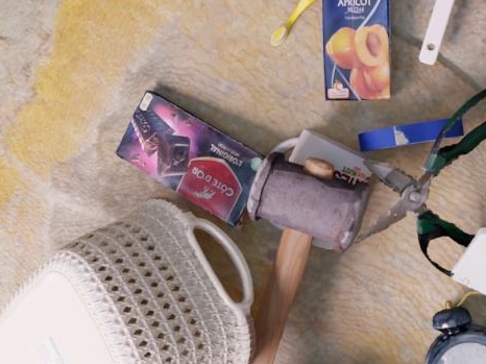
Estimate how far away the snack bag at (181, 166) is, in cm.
92.2
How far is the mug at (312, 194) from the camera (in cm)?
89.4
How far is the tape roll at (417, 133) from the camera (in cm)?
86.1
